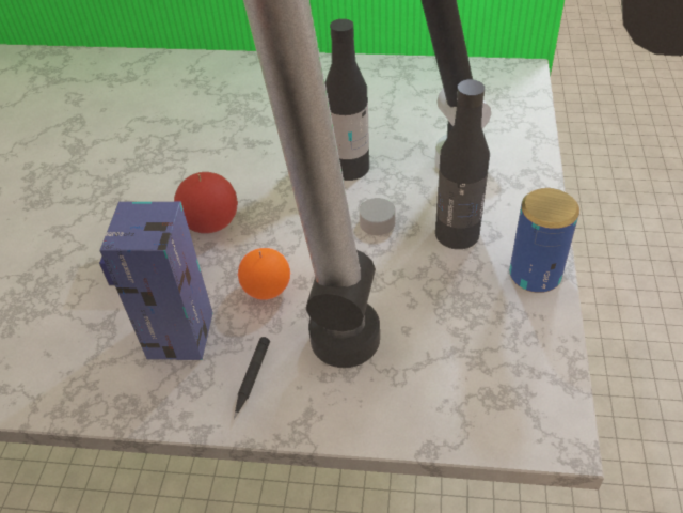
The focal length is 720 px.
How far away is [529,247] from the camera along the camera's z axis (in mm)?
837

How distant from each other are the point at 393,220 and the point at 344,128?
14.2cm

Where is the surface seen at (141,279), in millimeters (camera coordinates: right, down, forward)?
(-205, 23, 744)

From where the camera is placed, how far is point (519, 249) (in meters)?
0.857

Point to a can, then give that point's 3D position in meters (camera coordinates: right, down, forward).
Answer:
(543, 239), at (0.231, -0.019, 0.818)

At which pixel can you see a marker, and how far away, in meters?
(252, 373), 0.817 meters

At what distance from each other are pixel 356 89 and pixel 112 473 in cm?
93.1

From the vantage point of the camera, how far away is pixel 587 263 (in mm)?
1732

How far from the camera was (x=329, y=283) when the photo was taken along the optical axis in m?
0.747

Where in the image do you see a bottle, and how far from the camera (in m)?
(463, 172), 0.849 m

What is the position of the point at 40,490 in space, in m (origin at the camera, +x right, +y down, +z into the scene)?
(-0.584, 0.451, 1.412)

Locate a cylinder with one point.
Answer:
[377,216]

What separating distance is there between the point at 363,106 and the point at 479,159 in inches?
7.95

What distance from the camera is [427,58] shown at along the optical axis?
125.7cm

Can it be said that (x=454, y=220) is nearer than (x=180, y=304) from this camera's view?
No

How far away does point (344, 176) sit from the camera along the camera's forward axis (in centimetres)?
104.5

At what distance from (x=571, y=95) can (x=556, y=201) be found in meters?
1.505

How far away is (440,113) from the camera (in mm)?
1147

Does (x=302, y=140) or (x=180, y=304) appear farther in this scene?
(x=180, y=304)

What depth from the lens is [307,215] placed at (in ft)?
2.232
